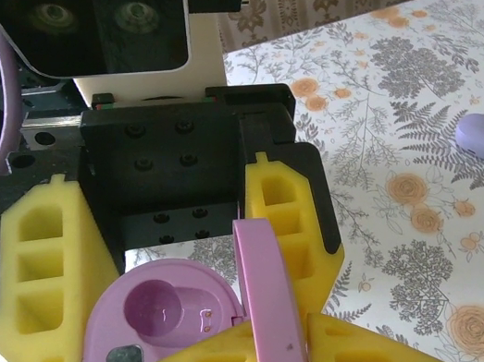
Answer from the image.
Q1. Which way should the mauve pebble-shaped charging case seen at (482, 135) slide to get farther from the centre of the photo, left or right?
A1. right

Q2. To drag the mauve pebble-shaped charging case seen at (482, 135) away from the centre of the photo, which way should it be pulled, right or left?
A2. right

